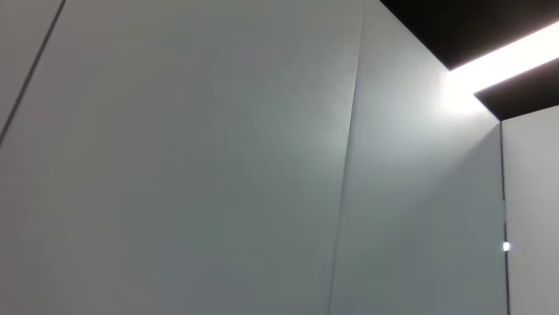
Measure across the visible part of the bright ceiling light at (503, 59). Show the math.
Actual span: about 12.1 cm
Opposite edges: (499, 48), (512, 77)
Span in the image = sqrt((512 - 499)^2 + (77 - 48)^2) = 32 px
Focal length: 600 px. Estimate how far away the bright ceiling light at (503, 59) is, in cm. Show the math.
Depth = focal length * actual span / span in the image = 600 * 12.1 / 32 = 226.9 cm
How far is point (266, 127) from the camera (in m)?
0.70
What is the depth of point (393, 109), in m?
0.91
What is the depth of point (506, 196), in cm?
112.1
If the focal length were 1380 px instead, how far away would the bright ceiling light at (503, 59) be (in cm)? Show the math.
Depth = focal length * actual span / span in the image = 1380 * 12.1 / 32 = 521.8 cm
